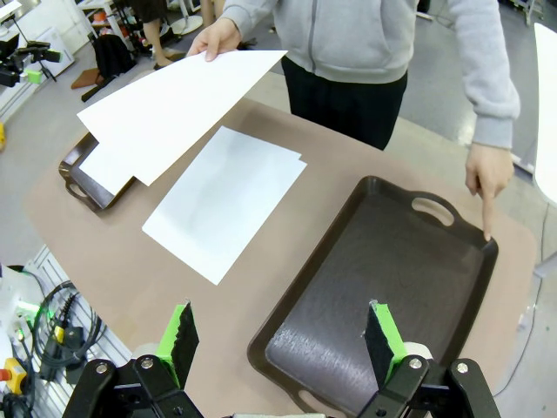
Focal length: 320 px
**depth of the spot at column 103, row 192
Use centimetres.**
~66.0 cm

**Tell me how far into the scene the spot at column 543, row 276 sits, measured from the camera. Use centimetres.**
~84.2 cm

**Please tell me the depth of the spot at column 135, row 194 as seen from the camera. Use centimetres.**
~64.6 cm

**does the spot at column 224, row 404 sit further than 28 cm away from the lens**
yes

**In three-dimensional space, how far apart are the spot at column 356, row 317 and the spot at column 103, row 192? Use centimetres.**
~61.2 cm

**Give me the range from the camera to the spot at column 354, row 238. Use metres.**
~0.528 m

